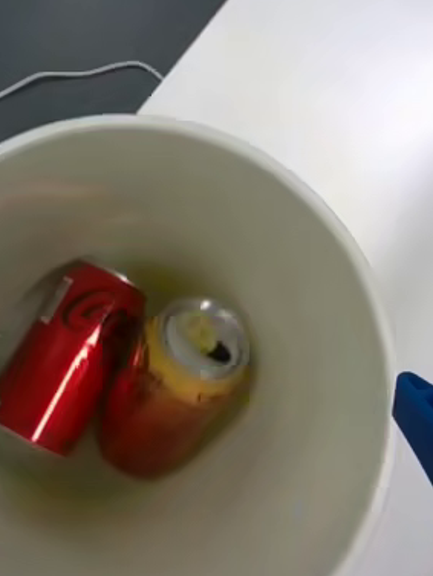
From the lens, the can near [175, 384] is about 32.8 centimetres away.
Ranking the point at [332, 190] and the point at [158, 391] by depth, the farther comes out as the point at [332, 190].
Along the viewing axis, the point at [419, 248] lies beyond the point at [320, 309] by 25.4 centimetres.
